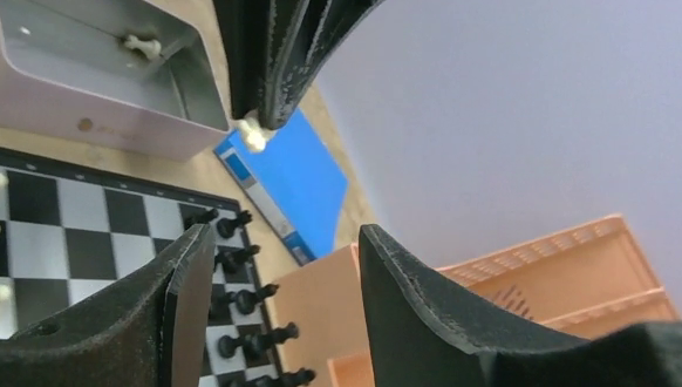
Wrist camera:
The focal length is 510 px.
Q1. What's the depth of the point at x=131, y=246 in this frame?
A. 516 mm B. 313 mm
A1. B. 313 mm

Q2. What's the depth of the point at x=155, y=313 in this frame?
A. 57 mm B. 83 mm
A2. B. 83 mm

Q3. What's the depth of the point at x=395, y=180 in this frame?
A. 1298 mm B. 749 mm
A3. B. 749 mm

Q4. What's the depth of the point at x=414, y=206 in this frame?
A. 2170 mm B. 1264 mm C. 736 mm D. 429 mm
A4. C. 736 mm

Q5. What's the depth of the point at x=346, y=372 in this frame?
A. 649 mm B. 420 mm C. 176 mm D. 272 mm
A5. B. 420 mm

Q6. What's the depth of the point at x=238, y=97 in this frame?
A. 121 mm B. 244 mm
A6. B. 244 mm

